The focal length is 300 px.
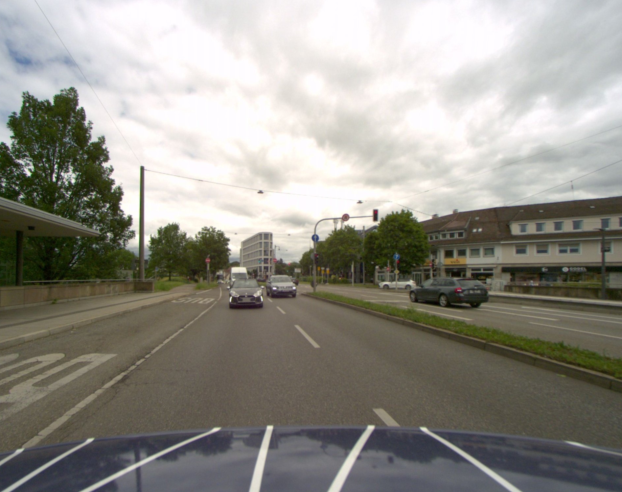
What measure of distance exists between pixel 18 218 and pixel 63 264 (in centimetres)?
1198

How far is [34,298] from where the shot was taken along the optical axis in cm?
1111

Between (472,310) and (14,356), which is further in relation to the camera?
(472,310)

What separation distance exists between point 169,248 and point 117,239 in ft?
132

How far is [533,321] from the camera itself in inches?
490

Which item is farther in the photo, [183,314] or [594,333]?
[183,314]

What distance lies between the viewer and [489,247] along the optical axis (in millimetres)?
46476

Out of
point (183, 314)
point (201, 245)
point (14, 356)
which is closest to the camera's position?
point (14, 356)

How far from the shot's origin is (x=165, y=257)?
59478mm

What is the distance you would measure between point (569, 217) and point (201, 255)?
161ft

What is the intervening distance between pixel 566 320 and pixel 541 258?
36.4 metres

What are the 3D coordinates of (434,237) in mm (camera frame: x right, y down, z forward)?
(21017, -1126, 56687)

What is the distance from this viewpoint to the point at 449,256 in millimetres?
53903

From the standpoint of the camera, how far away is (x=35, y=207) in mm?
16185

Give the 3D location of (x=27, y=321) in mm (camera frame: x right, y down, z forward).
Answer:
(-9039, 2363, 8137)

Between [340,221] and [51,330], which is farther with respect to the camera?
[340,221]

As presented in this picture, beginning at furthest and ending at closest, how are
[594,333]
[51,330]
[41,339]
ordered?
[594,333], [51,330], [41,339]

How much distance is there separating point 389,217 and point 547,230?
19738 mm

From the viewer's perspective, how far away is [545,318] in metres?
13.4

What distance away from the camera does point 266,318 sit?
11.5m

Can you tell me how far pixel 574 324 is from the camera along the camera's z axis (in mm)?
11809

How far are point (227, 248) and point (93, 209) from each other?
24.6m

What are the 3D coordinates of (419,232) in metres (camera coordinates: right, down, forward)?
(14.70, -1.73, 45.24)
